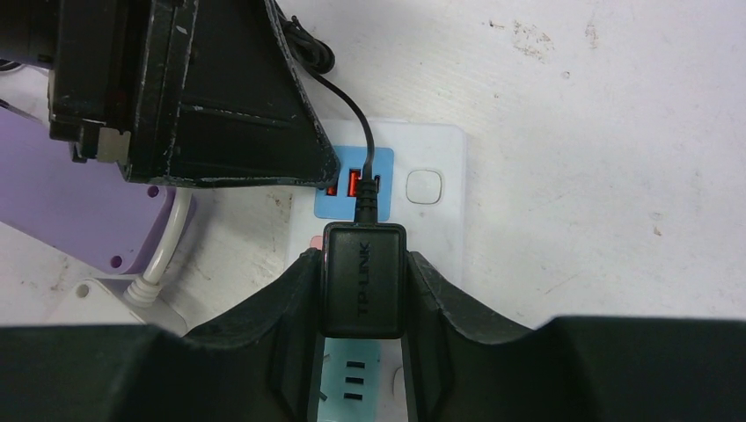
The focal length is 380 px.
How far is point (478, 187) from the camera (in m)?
0.197
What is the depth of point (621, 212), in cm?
18.9
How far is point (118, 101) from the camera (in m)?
0.098
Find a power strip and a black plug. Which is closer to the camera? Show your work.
Power strip: pixel (426, 182), depth ~ 16.7 cm
Black plug: pixel (363, 272), depth ~ 11.8 cm
Comparison: 11.8 < 16.7
Closer: black plug
